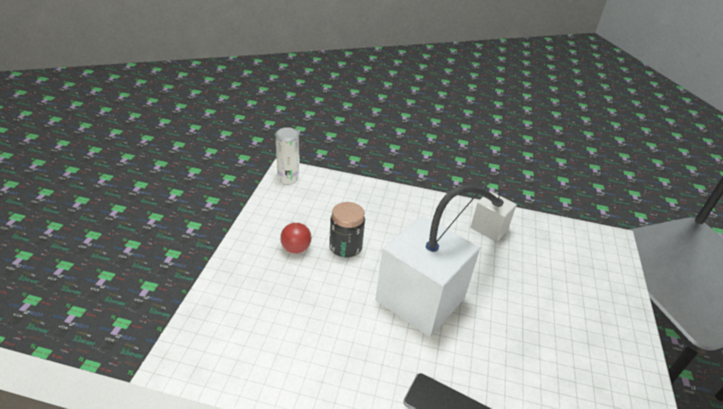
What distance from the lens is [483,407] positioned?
847mm

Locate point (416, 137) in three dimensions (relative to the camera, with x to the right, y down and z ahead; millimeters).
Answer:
(300, -365, 2844)

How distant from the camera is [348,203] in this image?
1.071 meters

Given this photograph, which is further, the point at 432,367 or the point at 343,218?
the point at 343,218

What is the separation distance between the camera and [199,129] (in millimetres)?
2752

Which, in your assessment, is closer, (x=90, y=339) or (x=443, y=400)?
(x=443, y=400)

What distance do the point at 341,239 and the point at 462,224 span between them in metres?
0.311

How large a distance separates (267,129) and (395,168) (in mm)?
731

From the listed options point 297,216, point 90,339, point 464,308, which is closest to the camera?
point 464,308

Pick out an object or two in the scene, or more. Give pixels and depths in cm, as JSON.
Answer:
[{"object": "jar", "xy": [347, 229], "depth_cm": 103.6}, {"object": "can", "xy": [287, 155], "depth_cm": 120.5}]

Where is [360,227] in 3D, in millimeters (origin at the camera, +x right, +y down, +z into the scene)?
(-3, 45, 1046)

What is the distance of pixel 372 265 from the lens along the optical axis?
108.2cm

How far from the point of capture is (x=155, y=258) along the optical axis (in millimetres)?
2033

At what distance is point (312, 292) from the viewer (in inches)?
39.94

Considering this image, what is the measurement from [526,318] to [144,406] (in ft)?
2.852

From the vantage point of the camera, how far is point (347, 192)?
1.259m

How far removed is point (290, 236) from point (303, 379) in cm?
29.6

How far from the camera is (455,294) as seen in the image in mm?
954
